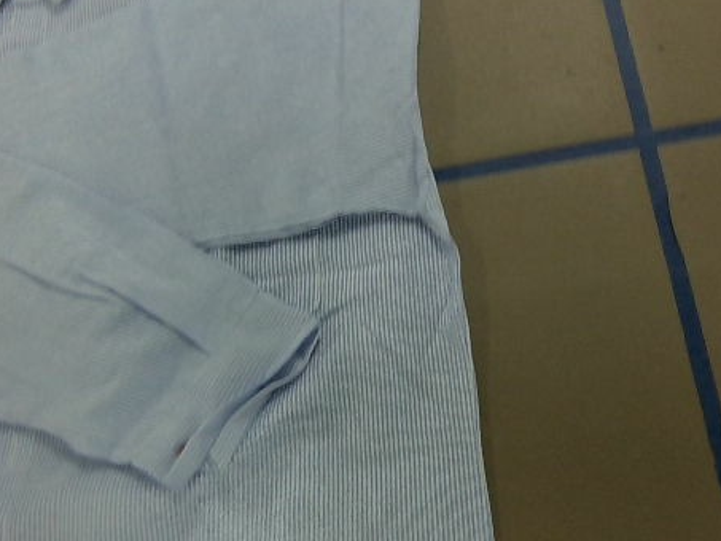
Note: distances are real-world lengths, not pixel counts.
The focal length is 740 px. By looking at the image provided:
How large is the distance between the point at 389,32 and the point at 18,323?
0.923 ft

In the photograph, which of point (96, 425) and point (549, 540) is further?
point (96, 425)

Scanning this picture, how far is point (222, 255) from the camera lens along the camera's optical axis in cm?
43.5

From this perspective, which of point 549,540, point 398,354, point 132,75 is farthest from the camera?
point 132,75

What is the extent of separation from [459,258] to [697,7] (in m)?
0.21

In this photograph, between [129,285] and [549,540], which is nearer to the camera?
[549,540]

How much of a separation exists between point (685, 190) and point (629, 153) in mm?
37

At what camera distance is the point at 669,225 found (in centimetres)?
39.4

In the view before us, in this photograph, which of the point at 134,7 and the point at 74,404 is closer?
the point at 74,404

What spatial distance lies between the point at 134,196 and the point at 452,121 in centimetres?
19.7

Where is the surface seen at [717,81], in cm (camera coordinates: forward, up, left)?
(41.2, 10.8, -20.4)

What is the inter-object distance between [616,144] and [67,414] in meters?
0.34

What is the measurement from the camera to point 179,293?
42.0cm

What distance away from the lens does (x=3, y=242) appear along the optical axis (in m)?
0.46

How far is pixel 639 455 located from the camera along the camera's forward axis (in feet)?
1.19

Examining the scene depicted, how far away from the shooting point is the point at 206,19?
486 millimetres

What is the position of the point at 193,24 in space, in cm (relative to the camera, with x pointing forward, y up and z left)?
(48.7, 15.9, 10.8)

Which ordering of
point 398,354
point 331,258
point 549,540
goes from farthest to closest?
1. point 331,258
2. point 398,354
3. point 549,540

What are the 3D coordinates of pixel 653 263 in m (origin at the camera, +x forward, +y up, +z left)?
(0.390, 0.004, -0.158)

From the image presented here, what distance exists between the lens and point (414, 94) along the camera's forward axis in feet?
1.43

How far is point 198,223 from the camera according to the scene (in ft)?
1.45

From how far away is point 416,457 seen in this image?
1.256ft

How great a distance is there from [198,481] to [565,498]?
0.19 m
